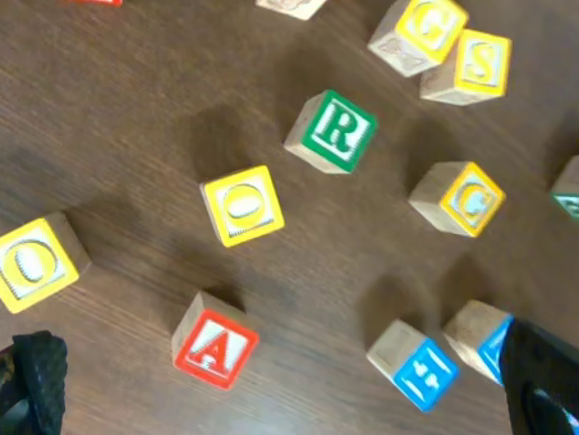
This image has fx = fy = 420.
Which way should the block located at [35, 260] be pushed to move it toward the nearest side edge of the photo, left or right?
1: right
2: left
2: left
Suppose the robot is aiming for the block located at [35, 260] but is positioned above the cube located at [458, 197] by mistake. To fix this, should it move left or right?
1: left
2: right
1: left
